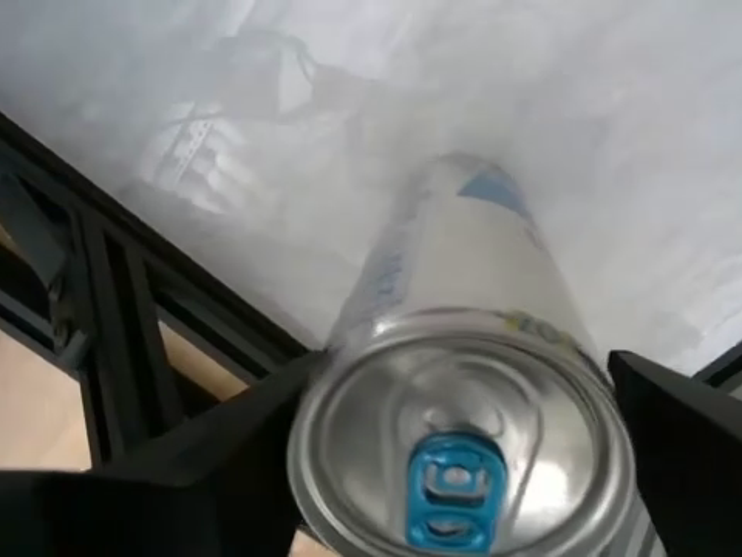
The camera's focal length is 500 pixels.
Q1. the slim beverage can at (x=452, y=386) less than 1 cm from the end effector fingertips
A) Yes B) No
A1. B)

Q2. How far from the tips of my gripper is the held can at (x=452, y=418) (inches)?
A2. 1.1 in

